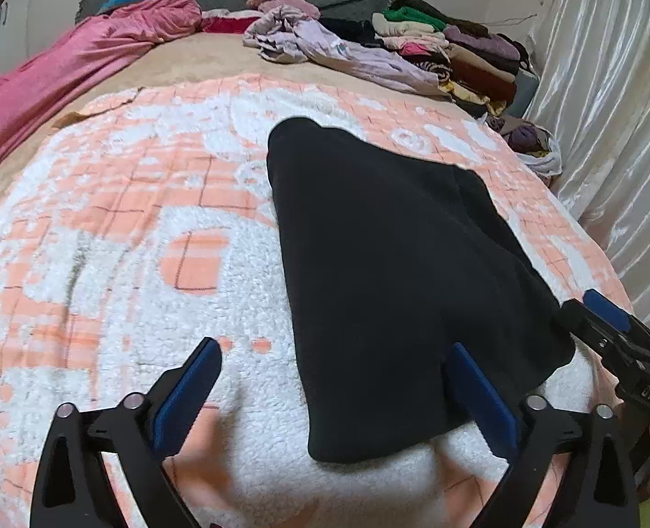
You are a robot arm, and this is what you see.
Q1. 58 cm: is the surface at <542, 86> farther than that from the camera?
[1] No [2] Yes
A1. [2] Yes

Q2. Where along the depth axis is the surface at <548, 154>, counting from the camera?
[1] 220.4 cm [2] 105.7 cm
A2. [2] 105.7 cm

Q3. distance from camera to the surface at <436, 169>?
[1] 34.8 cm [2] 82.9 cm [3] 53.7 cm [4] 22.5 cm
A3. [4] 22.5 cm

